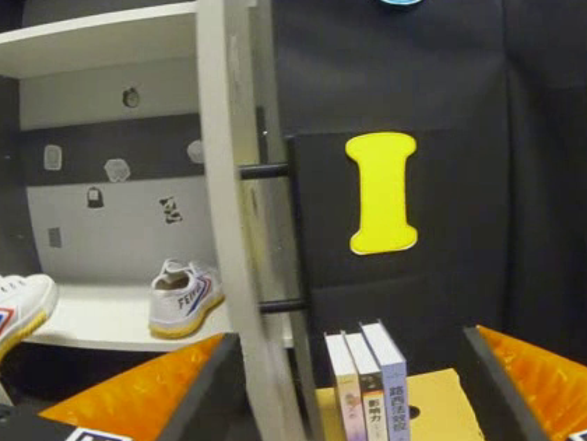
### Report the depth value at pixel (355, 276).
111.7 cm

### Which is the more faraway one, pixel (38, 171) or pixel (362, 34)?
pixel (362, 34)

### How far away from the viewer does pixel (44, 258) sit?
81.0 cm

